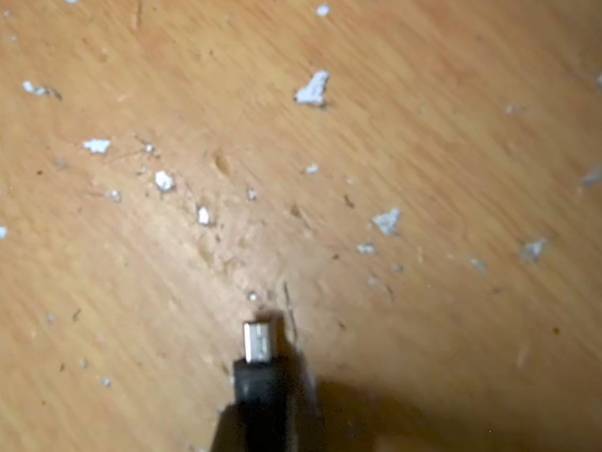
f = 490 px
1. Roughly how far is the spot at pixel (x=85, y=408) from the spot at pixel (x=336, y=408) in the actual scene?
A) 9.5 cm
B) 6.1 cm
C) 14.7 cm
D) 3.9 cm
B) 6.1 cm
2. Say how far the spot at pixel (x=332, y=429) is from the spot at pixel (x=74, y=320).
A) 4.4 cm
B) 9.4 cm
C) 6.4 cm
C) 6.4 cm
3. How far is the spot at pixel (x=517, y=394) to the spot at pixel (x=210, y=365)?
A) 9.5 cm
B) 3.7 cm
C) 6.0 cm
C) 6.0 cm
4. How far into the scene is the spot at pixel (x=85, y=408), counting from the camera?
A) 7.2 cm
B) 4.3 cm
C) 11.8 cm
C) 11.8 cm
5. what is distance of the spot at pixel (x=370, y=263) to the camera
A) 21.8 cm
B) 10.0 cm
B) 10.0 cm
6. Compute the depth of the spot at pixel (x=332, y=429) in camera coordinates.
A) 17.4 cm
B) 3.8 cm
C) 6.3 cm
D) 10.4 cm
D) 10.4 cm
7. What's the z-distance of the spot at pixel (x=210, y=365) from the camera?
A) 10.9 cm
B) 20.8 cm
A) 10.9 cm
